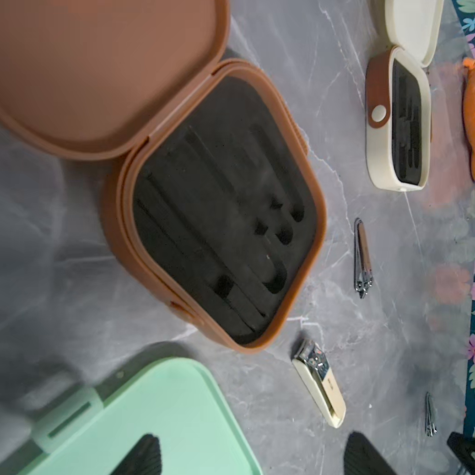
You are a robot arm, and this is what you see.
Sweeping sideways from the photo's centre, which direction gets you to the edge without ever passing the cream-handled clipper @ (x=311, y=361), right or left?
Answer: left
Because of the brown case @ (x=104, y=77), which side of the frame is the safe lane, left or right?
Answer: right
